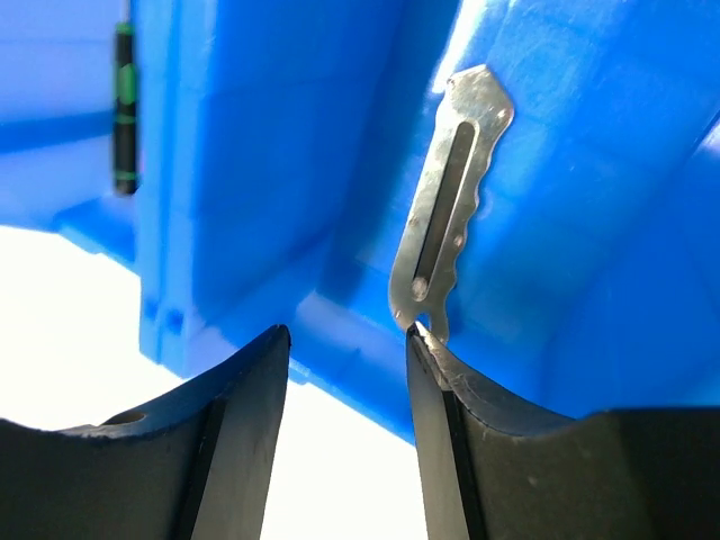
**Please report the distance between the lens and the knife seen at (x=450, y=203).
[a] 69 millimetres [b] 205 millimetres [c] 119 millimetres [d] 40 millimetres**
b

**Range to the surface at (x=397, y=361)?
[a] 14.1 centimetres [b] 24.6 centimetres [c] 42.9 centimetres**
b

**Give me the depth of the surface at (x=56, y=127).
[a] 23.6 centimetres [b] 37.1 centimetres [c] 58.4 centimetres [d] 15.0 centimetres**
a

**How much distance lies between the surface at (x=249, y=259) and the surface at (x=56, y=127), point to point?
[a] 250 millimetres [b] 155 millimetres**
b

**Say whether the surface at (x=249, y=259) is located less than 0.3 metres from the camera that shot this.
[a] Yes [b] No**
a

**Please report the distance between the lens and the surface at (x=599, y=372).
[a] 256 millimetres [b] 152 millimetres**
b

